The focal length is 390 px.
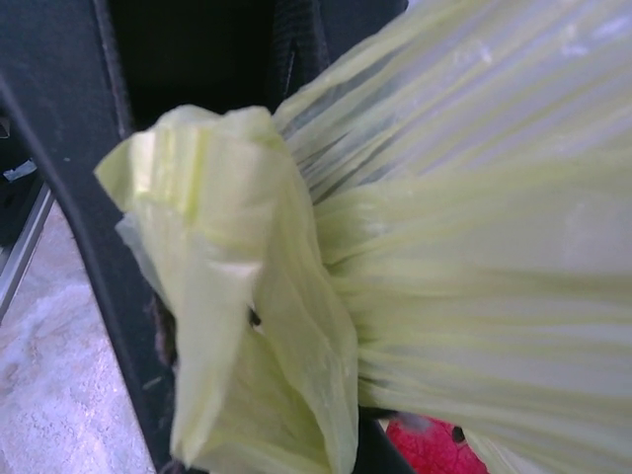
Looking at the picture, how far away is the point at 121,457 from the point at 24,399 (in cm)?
8.5

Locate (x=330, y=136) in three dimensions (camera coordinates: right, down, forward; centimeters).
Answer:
(0.2, -1.7, 6.3)

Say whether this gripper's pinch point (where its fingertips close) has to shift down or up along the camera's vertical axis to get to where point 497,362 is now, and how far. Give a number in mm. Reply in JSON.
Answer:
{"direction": "up", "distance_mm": 17}

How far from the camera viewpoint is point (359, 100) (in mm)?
62

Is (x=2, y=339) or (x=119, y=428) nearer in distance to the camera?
(x=119, y=428)

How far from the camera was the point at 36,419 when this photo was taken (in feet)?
0.875

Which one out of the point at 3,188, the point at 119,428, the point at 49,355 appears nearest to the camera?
the point at 119,428

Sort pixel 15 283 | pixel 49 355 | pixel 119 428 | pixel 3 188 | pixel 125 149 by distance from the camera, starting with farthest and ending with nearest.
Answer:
pixel 3 188, pixel 15 283, pixel 49 355, pixel 119 428, pixel 125 149

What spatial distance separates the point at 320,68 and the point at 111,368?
30.4 cm

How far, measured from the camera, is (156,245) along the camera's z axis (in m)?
0.045

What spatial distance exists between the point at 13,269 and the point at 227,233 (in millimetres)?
379

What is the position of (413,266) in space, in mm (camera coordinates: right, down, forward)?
(14, 4, 57)

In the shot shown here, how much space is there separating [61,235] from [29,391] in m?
0.137

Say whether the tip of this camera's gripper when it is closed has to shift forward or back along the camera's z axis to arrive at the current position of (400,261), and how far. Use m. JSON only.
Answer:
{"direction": "back", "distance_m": 0.037}

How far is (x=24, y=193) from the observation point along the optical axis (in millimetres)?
366

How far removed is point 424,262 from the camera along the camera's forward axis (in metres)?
0.056

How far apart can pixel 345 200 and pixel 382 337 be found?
22mm

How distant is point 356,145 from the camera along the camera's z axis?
61 millimetres

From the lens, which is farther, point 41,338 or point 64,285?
point 64,285

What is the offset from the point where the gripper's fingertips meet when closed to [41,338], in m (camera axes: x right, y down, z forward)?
(-0.218, 0.044, 0.202)

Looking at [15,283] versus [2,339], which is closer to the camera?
[2,339]

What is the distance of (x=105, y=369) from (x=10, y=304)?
10.2 cm

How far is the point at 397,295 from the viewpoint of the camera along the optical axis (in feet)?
0.189

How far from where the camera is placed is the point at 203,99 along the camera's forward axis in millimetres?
100

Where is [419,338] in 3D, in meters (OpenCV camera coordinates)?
(0.015, 0.015, 0.058)

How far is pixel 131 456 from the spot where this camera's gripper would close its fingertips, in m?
0.239

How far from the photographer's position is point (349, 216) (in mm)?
62
